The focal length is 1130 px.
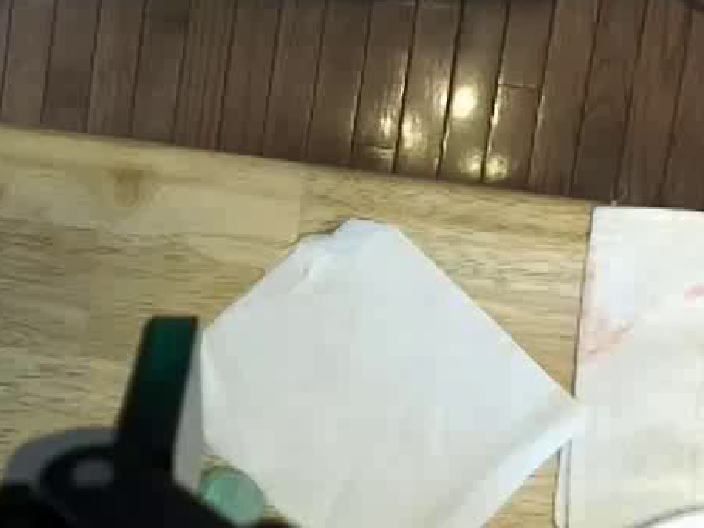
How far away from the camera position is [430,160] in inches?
56.56

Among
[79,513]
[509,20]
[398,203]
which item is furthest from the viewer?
[509,20]

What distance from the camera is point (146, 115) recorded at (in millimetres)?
1444

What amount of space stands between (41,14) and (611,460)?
1.10 metres

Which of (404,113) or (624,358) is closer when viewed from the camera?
(624,358)

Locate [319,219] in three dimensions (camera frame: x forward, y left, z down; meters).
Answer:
(0.556, 0.016, -0.022)

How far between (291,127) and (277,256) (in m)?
0.90

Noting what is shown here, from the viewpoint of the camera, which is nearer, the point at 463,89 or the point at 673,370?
the point at 673,370

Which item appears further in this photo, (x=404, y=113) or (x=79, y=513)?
(x=404, y=113)

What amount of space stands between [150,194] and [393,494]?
7.53 inches

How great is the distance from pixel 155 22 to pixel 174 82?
0.08 metres

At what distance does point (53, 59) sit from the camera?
4.725 feet

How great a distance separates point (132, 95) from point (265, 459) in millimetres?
960

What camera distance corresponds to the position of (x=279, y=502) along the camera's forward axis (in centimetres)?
56.8

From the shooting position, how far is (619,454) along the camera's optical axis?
1.850 feet

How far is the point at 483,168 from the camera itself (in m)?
1.44

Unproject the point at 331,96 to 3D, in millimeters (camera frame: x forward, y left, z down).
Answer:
(1434, 27, -213)

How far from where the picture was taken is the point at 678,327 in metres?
0.56

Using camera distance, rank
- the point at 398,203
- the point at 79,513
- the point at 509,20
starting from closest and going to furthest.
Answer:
the point at 79,513, the point at 398,203, the point at 509,20

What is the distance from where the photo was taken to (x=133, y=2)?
56.26 inches

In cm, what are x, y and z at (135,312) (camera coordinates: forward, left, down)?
(56.2, 10.9, 2.4)

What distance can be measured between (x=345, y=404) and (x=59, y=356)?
145mm

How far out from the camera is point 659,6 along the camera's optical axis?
4.640 ft
